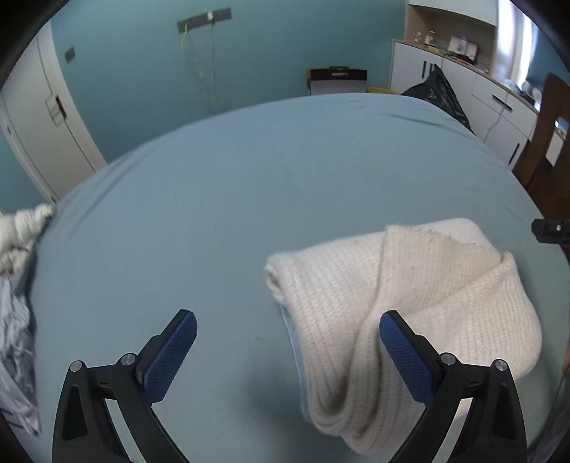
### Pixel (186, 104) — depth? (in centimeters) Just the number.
111.8

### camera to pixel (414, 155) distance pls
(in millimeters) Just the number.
432

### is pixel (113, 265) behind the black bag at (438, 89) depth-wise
No.

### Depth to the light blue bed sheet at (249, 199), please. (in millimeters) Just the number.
376

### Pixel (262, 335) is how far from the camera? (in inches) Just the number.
10.3

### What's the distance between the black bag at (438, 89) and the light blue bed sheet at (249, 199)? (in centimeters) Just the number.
126.1

